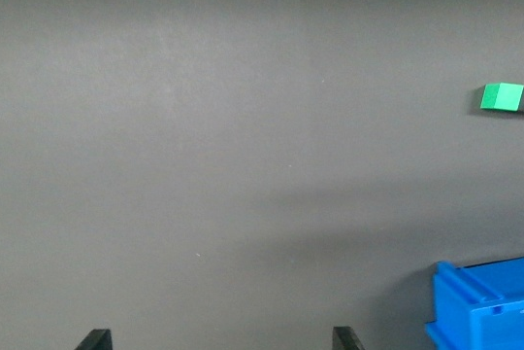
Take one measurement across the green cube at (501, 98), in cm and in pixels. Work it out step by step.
True size ≈ 3.6 cm
Edges: (501, 109), (503, 83)
Apparent size = √((503 - 501)² + (109 - 83)²) = 26 px
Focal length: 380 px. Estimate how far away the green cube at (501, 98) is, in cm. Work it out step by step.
Depth = focal length · true size / apparent size = 380 · 3.6 / 26 = 52.6 cm
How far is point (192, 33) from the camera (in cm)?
54.5
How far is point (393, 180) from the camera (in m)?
0.60
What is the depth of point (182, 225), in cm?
62.1
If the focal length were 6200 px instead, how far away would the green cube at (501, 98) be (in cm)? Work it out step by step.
Depth = focal length · true size / apparent size = 6200 · 3.6 / 26 = 858.5 cm
